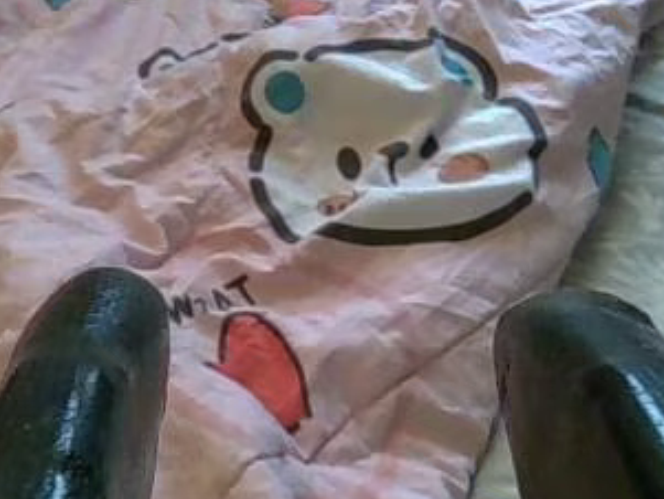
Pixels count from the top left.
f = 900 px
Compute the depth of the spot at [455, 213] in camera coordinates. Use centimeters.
It's 52.5 cm away.
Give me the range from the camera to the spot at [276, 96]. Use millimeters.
Roughly 576 mm from the viewpoint.
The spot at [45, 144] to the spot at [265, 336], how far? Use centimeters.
Approximately 20.5 cm.
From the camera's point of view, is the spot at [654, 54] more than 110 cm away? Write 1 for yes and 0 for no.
0
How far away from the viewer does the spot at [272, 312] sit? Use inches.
That's 18.5 in.
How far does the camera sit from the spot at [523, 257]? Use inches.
I'd estimate 20.8 in.
